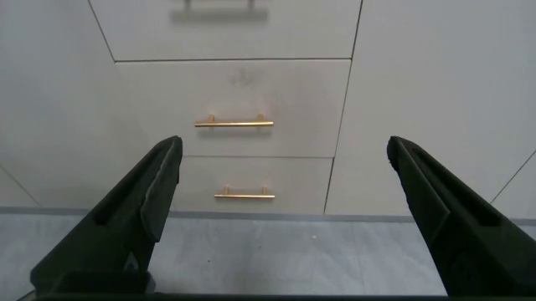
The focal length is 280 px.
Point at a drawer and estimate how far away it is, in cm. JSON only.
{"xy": [224, 28], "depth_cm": 41.8}
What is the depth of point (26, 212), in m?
0.851
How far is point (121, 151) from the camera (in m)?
0.627
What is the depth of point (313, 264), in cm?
70.7
